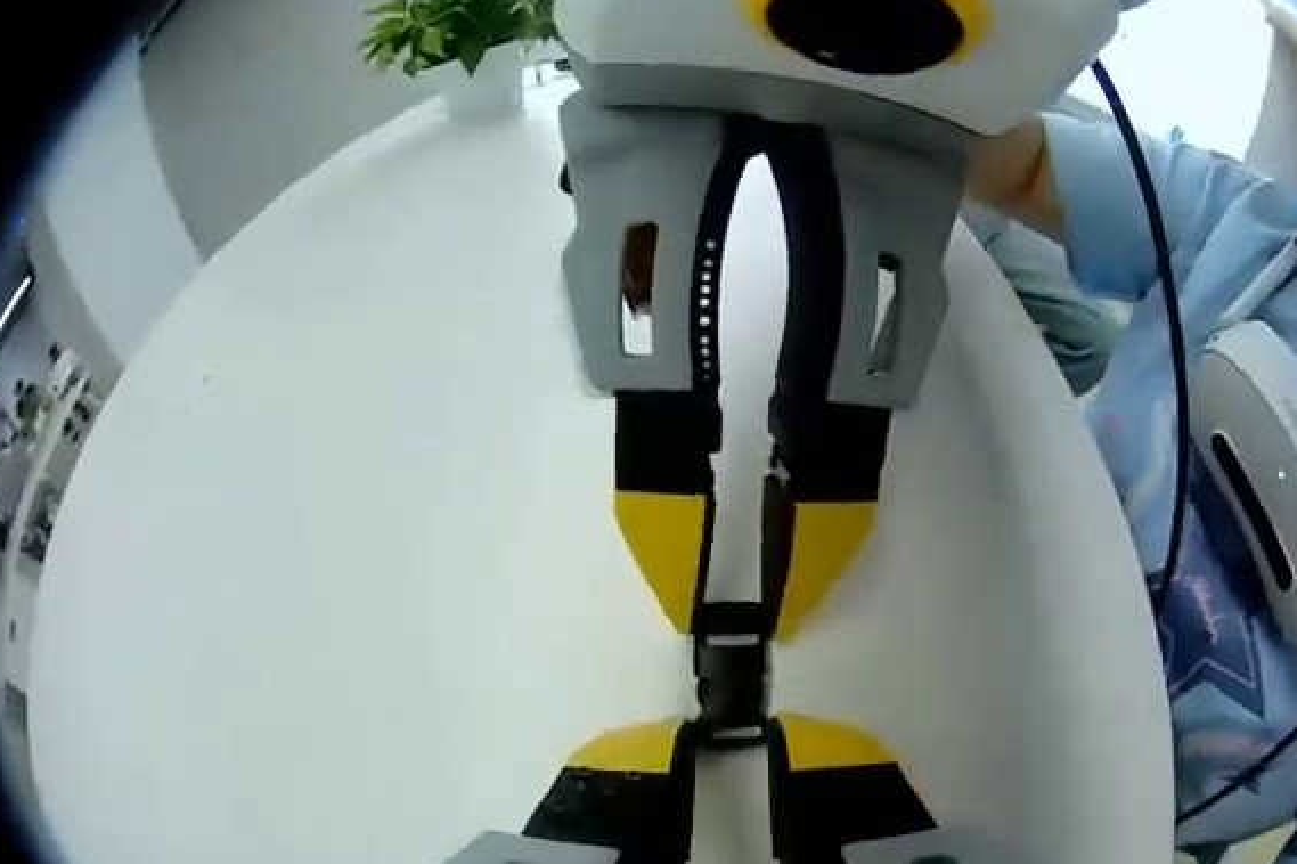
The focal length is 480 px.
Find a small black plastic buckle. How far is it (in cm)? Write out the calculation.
Pixel: (732, 630)
Edge pixels: (696, 675), (769, 675)
Size in the image = 769 - 696 = 73 px
Real size: about 2.0 cm
Distance from the camera = focal length * real size / size in the image = 480 * 2.0 / 73 = 13.2 cm
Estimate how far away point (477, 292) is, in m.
0.227
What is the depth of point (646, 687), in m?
0.128
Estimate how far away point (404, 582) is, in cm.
14.1
